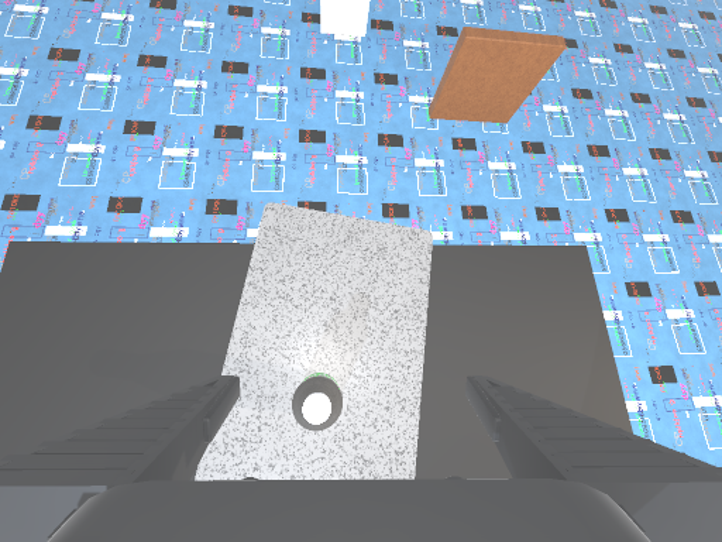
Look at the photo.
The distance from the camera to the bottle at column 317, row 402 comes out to 0.32 meters.
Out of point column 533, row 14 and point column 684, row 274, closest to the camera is point column 684, row 274.
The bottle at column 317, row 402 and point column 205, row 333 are 0.23 meters apart.
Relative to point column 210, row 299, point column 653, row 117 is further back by 1.26 meters.
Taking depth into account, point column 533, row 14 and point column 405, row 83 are 1.04 meters apart.
